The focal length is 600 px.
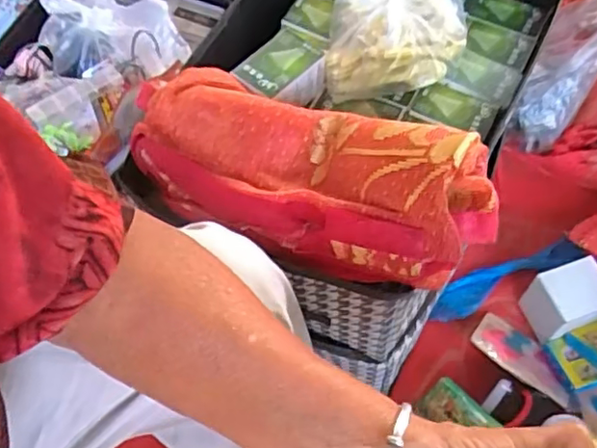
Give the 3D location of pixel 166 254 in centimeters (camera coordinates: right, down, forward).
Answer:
(-6.5, 1.6, 30.2)

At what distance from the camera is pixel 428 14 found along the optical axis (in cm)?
61.6

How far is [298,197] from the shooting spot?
0.481 meters

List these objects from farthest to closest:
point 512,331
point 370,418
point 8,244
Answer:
point 512,331 → point 370,418 → point 8,244

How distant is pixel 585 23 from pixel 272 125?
0.730 metres

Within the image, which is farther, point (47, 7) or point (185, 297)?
point (47, 7)

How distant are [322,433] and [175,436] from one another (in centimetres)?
21.1

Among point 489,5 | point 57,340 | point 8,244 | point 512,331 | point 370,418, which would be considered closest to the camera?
point 8,244

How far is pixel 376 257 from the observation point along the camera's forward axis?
45.8 cm

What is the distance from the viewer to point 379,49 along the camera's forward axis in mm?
576

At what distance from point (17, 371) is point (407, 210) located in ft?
0.909

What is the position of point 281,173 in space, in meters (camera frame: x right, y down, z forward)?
(-0.013, -0.041, 0.513)

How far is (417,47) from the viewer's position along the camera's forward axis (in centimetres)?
60.1

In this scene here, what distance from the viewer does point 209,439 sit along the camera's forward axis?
0.433m

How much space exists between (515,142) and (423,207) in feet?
1.831

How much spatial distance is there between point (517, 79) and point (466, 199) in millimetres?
240

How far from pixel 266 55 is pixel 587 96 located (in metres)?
0.604

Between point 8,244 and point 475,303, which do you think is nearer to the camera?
point 8,244

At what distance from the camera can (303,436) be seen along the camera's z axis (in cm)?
27.2

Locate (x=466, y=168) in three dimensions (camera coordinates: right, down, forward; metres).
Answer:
(0.125, -0.040, 0.442)

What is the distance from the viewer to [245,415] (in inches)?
10.93

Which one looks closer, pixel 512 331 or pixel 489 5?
pixel 489 5

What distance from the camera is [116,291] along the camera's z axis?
286 millimetres
